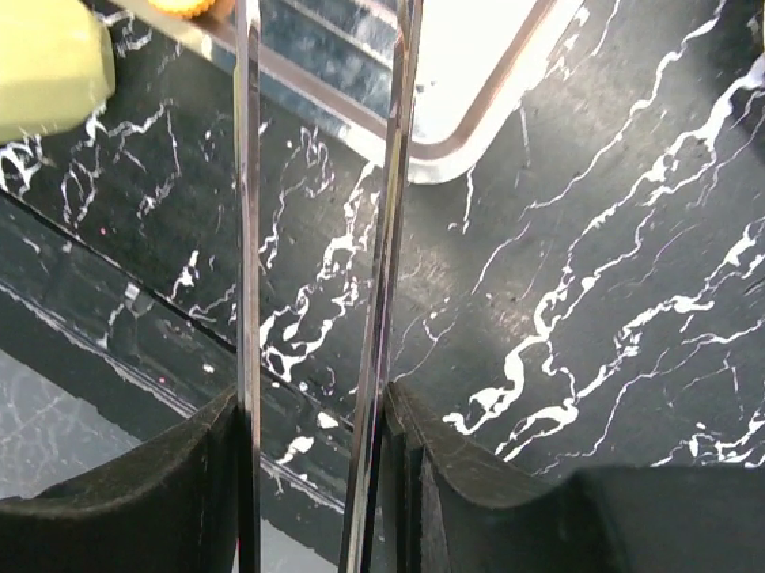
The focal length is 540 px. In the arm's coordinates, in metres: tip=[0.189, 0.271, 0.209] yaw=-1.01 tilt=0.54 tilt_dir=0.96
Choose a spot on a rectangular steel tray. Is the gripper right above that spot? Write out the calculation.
Rectangular steel tray: at (326, 48)
Spot straight below the gripper: (394, 242)
Gap right in the picture ≈ -0.042 m
Gap up in the picture ≈ 0.106 m
Picture right, in the arm's axes = (cos(yaw), sin(yaw)) = (cos(-1.01), sin(-1.01)) = (0.532, -0.847)
Picture up, in the arm's axes = (-sin(yaw), cos(yaw)) = (0.847, 0.532)
Move = gap right * picture right + gap up * picture up = -0.042 * (0.532, -0.847) + 0.106 * (0.847, 0.532) = (0.067, 0.092) m
New position = tip + move = (0.189, 0.271) + (0.067, 0.092) = (0.256, 0.363) m
Distance to move = sqrt(0.067^2 + 0.092^2) = 0.114 m
Lined up (within 0.02 m)? 0.114 >= 0.02, so no
